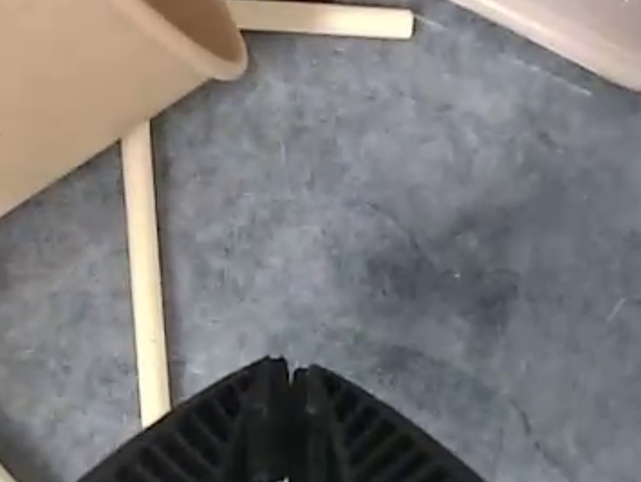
Question: What depth does the camera see the spot at <614, 421> at in cm? Tell me briefly.
Answer: I'd say 16.1cm.

Question: how far between the spot at <65, 284> and the spot at <470, 389>
Report lengths in cm. Tell me briefly.
Answer: Around 8.7cm.

Question: In the actual world, the spot at <129, 369> is how far from the spot at <528, 358> in cm? Tell me briefly.
Answer: approx 8.2cm

Question: depth from camera for the spot at <470, 389>
Report lengths in cm. Tell me briefly.
Answer: About 16.4cm from the camera.

Question: How much distance lies between the spot at <569, 358> and the spot at <614, 421>, point to point in cm? Tell me briefly.
Answer: 1.5cm

